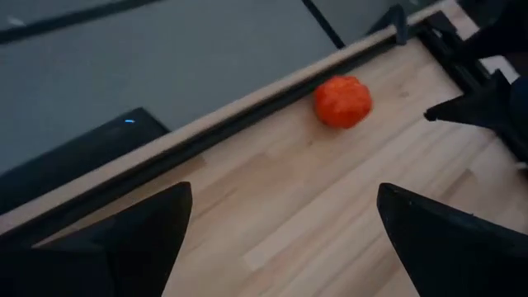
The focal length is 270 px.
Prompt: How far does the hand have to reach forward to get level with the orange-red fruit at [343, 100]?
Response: Looking down the gripper's axis, the fingertips are behind the orange-red fruit at [343, 100] by 262 mm.

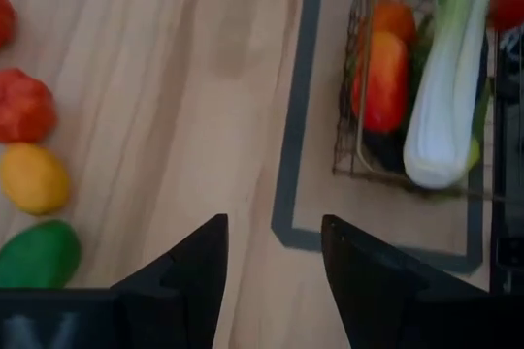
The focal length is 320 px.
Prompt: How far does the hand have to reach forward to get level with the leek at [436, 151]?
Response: Looking down the gripper's axis, the fingertips are behind the leek at [436, 151] by 143 mm.

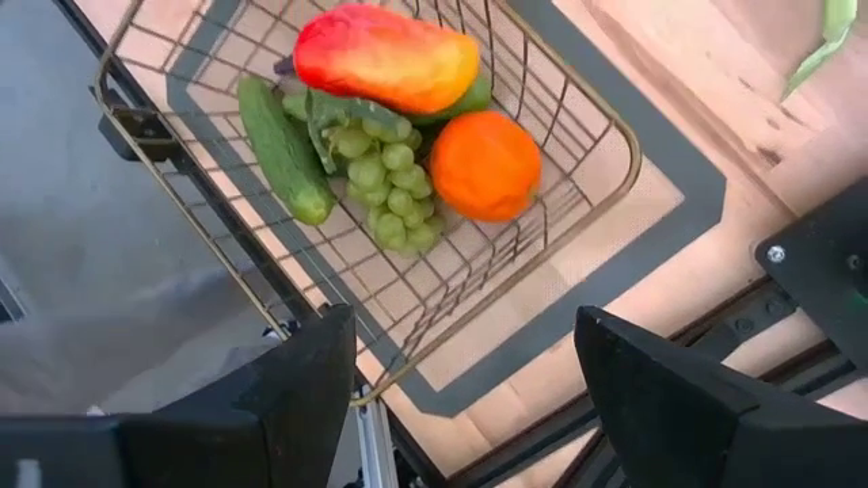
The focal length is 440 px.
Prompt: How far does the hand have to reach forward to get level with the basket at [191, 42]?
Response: Looking down the gripper's axis, the fingertips are behind the basket at [191, 42] by 356 mm.

